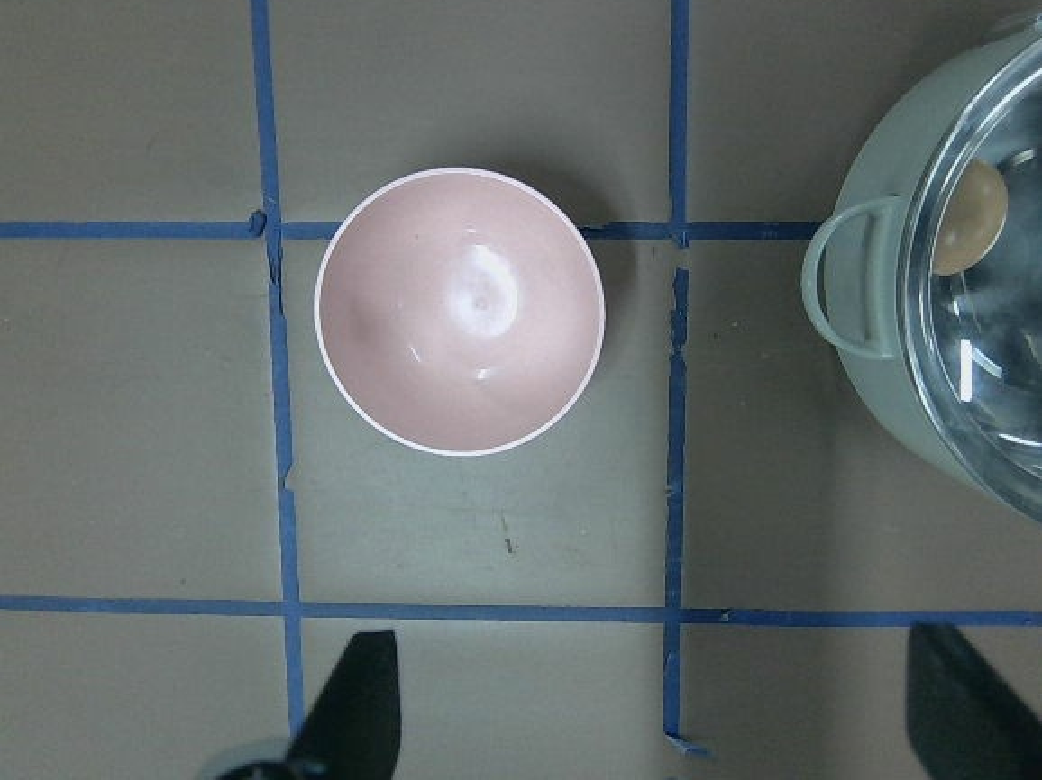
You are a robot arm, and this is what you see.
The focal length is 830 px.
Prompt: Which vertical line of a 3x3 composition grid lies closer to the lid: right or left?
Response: right

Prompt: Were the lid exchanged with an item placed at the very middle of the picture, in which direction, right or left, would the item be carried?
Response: right

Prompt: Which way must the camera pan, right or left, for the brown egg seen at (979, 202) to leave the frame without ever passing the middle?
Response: left

